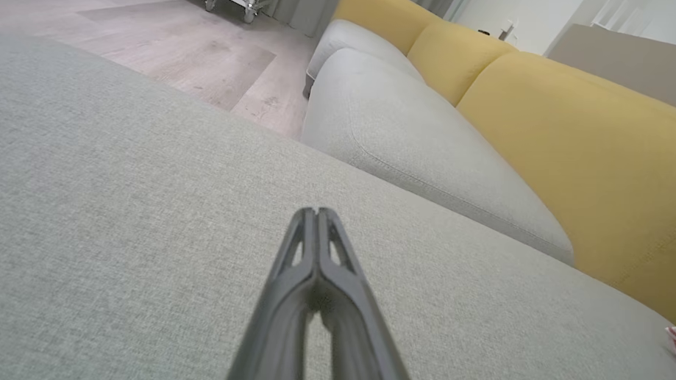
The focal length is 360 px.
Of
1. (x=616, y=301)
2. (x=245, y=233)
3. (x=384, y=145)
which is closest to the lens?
(x=245, y=233)

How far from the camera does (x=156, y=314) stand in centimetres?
15.9

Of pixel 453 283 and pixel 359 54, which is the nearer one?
pixel 453 283

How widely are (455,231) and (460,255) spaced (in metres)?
0.06

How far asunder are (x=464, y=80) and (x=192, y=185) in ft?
5.46

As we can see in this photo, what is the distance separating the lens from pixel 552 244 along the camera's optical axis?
0.72m

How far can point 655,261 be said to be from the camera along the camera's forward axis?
69.6cm

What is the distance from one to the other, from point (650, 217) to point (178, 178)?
2.800ft

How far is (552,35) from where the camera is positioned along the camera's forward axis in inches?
69.07

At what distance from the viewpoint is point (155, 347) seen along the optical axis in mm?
148

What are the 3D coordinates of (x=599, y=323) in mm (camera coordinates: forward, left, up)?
(382, -272, -140)

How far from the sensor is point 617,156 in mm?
826

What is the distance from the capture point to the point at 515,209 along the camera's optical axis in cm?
71.4

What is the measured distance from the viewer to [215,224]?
0.22 meters

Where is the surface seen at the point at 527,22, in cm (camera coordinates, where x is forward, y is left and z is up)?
(200.6, -103.4, 91.7)

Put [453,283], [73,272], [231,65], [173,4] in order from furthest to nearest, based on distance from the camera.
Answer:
[173,4] > [231,65] > [453,283] > [73,272]

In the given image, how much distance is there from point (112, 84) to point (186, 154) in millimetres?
127

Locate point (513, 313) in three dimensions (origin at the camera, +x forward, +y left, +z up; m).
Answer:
(0.307, -0.146, -0.103)

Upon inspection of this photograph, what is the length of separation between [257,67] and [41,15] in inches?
35.75

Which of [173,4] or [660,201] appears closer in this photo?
[660,201]

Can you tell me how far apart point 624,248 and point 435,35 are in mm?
1914

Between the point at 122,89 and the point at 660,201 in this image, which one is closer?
the point at 122,89

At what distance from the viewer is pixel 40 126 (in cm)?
22.1
